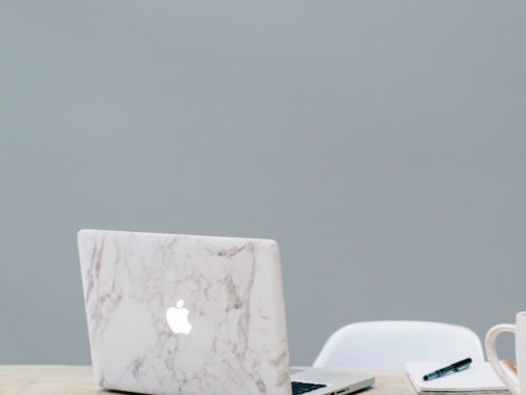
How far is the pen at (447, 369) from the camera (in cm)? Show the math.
Edge pixels: (422, 380), (472, 361)
True size across the line of sight: about 7.4 cm
Size in pixels = sqrt((472 - 422)^2 + (380 - 361)^2) = 53 px
Focal length: about 1570 px
Depth = focal length * true size / size in pixels = 1570 * 7.4 / 53 = 219.2 cm
